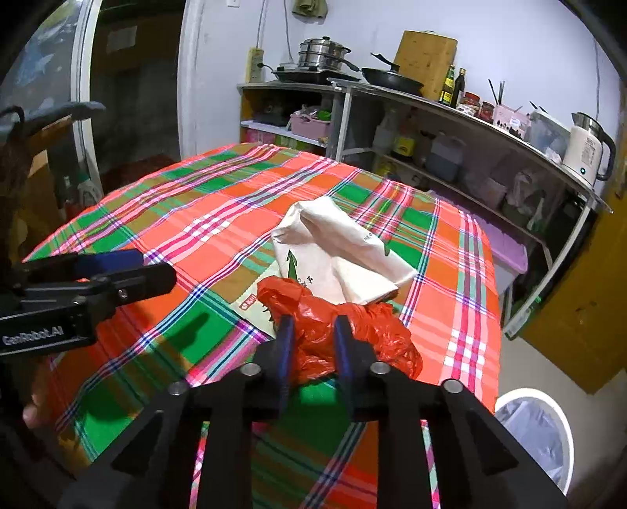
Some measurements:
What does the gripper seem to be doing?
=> It seems to be reaching for or handling the crumpled red plastic bag on the table.
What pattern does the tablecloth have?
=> It has a plaid pattern in orange-red, green, white and blue.
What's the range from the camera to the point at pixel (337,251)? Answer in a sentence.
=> In this image, the depth of the point at pixel (337,251) is roughly 15.9 cm.
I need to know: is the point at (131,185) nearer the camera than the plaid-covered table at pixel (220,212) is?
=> No
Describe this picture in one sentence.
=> A gripper reaches over a table with a colourful checked cloth, where a crumpled red plastic bag and a whitish bag or cloth lie, with kitchen shelves and a bin in the background.
